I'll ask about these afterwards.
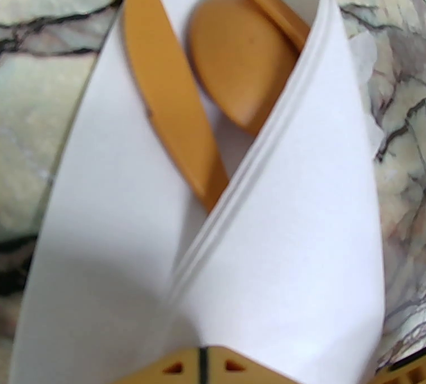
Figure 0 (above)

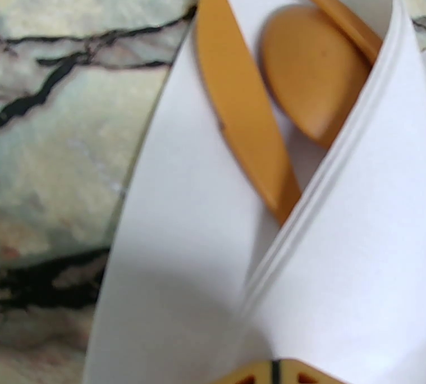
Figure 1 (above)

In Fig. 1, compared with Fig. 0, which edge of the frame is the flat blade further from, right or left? left
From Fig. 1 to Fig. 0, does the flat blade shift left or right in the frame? left
